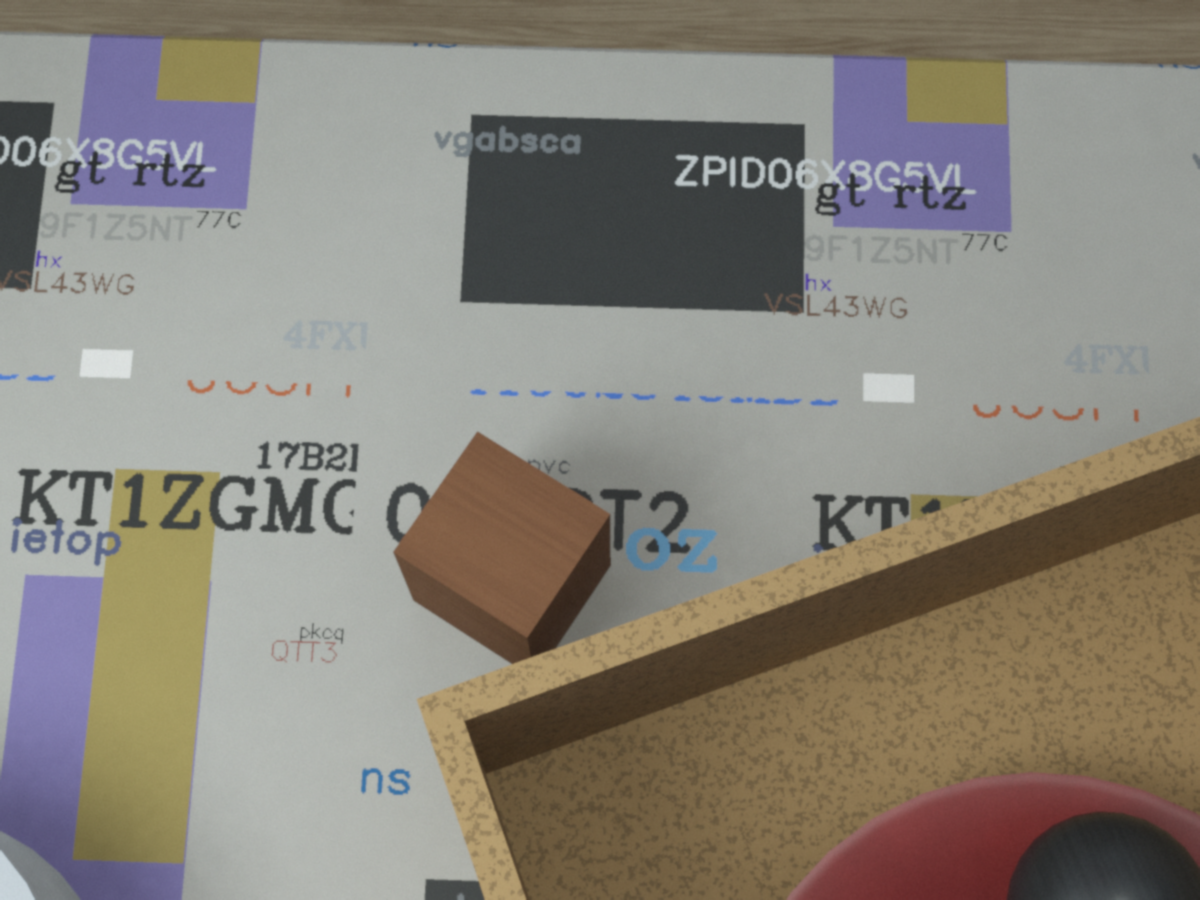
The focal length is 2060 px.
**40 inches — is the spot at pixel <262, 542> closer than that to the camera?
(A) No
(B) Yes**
B

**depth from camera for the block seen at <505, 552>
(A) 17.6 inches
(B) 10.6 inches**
A

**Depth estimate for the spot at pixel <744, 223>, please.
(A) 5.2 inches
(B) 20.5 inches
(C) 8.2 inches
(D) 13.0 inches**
B

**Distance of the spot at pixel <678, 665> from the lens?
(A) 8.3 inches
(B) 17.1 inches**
B

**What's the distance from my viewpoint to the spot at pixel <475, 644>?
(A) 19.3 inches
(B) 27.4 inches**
A

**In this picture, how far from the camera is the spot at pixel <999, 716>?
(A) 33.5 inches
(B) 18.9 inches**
B

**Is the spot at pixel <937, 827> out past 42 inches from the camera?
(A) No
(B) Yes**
A

